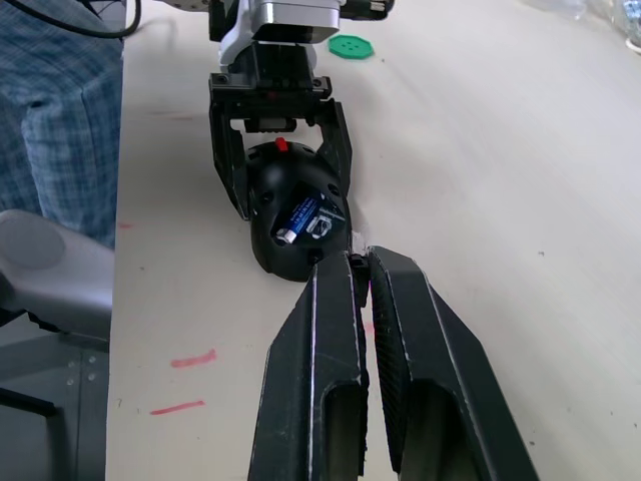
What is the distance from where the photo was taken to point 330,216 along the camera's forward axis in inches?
8.74

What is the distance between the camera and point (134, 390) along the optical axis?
0.172 m

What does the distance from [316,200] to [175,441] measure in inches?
5.34

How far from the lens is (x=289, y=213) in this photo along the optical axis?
0.722ft

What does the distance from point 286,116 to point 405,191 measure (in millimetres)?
96

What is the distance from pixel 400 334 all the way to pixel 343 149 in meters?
0.201

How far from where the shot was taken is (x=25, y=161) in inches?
25.94

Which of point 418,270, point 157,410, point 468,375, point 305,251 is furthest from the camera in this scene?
point 305,251

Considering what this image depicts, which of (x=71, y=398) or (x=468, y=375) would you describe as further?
(x=71, y=398)

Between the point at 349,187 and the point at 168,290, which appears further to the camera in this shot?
the point at 349,187

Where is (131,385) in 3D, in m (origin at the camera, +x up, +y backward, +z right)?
(-0.067, -0.173, -0.084)

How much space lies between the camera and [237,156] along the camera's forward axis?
0.746ft

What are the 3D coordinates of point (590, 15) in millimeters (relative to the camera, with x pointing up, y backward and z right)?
(323, -571, 399)

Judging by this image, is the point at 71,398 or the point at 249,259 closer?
the point at 249,259

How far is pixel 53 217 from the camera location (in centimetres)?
69.1

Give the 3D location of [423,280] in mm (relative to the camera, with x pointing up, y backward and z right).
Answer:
(-9, -78, 21)

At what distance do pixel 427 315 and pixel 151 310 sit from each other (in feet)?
0.548

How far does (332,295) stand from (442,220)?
0.205 meters

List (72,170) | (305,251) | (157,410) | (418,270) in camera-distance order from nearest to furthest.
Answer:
(418,270), (157,410), (305,251), (72,170)

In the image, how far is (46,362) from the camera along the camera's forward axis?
2.739 feet

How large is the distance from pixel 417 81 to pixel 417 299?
355mm

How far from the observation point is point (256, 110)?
0.806ft

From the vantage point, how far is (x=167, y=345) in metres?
0.187
